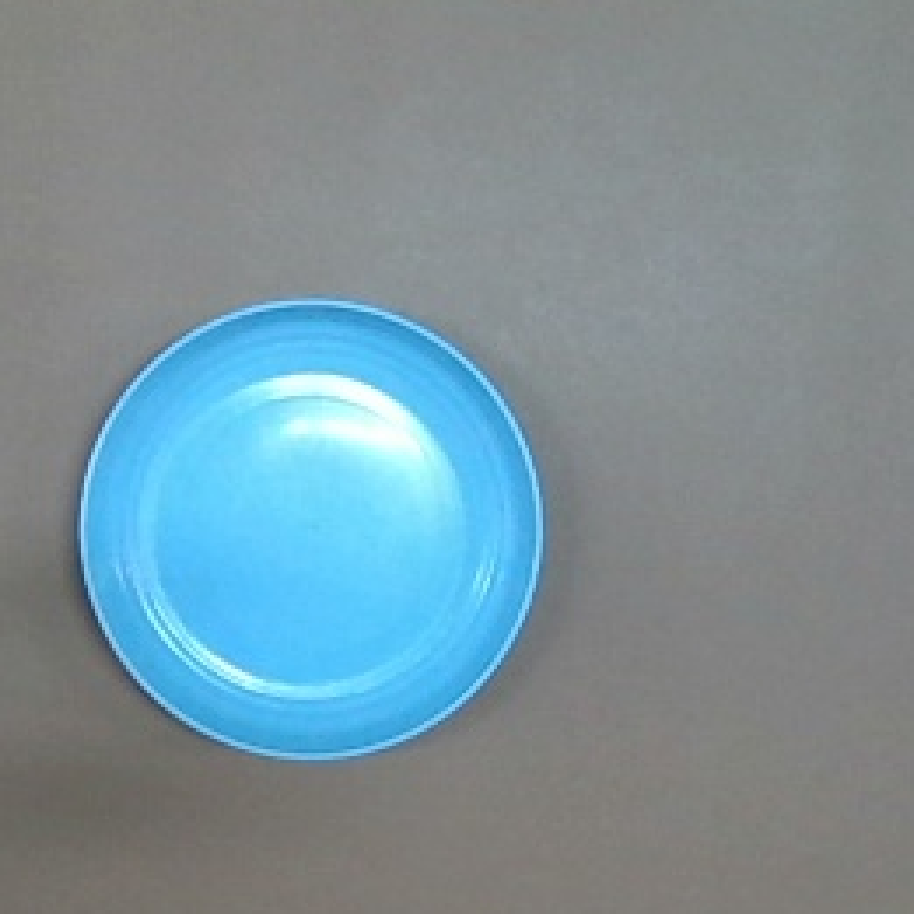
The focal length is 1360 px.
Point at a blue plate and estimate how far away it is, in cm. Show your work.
Position in the image: (309, 527)
Endpoints: (78, 532), (544, 532)
Span in the image = 544 - 78 = 466 px
Physical span: about 20.0 cm
Depth = focal length * physical span / span in the image = 1360 * 20.0 / 466 = 58.4 cm
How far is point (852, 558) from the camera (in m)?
0.609
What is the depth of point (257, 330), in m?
0.574
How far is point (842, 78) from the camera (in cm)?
57.6
